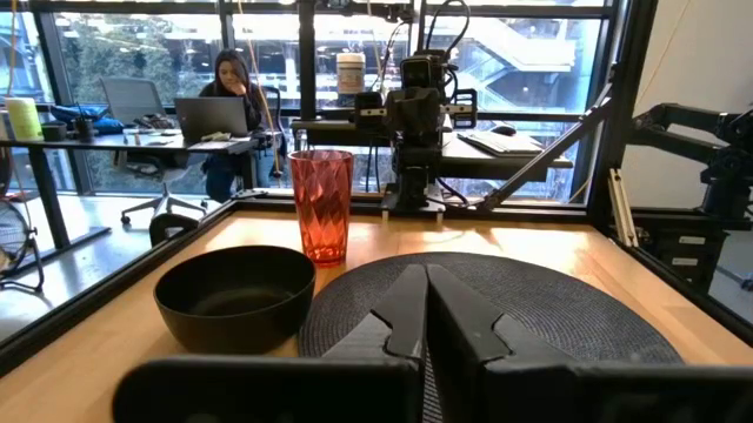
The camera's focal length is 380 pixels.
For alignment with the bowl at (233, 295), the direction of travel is left.
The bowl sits 46.6 cm from the camera.
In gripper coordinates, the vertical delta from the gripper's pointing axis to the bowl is 19.7 cm down.
